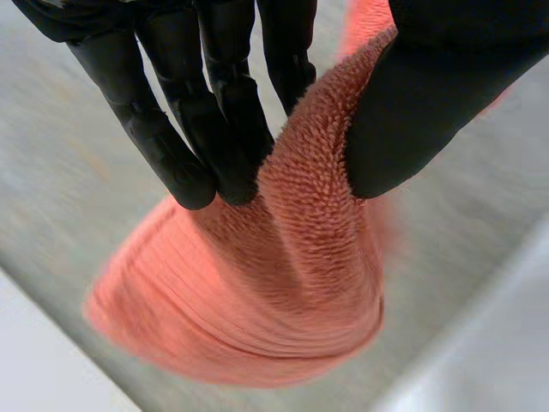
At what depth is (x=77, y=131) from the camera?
1.803ft

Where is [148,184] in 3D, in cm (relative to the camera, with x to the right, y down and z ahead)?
(-20.4, -4.0, 54.3)

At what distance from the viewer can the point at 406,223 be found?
1.800ft

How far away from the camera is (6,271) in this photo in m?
0.532

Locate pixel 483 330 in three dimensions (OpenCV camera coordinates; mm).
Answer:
(303, 176, 485)

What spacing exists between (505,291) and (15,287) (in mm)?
760

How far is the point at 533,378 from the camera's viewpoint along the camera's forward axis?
37.2cm

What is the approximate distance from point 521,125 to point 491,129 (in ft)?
0.172

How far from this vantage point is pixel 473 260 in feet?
1.801

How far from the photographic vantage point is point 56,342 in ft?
1.697

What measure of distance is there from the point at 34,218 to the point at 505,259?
2.533 ft

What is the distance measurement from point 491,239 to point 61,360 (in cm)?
71.2

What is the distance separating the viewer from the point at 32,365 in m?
0.508

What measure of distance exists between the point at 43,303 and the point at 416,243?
605mm

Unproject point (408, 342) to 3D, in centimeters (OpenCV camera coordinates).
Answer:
(21.5, 21.7, 54.0)

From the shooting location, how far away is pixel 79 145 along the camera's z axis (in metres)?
0.548

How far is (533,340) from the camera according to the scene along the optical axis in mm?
407

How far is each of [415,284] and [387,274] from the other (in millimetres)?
50
